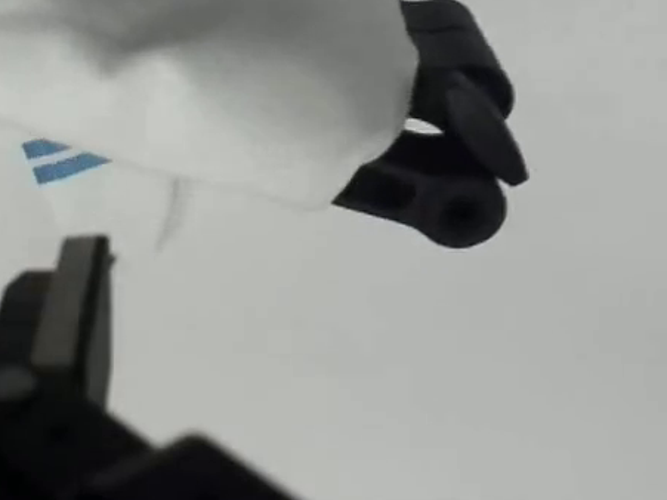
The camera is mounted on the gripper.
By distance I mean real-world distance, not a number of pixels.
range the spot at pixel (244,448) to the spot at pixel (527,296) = 20.4 centimeters
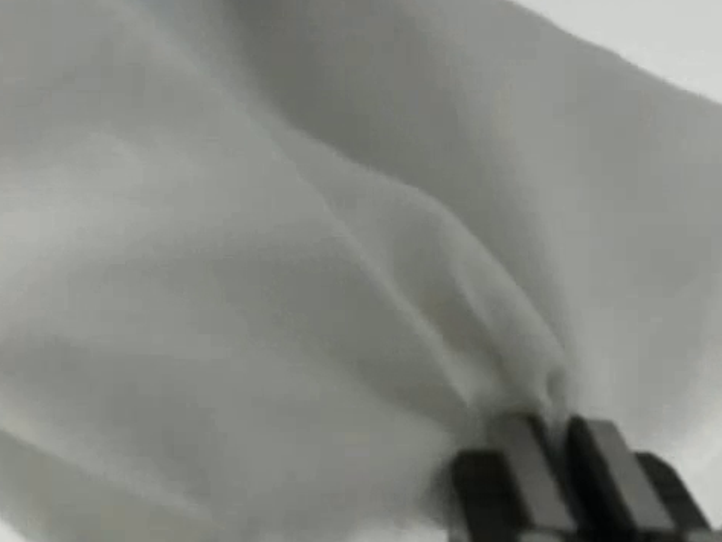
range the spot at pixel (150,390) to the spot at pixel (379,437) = 3.6 centimeters
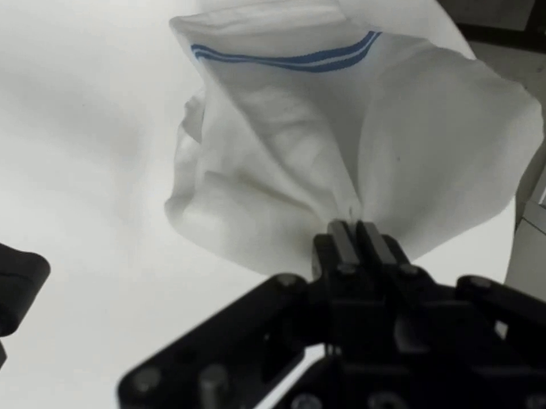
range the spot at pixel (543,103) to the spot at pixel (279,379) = 127.3 centimeters
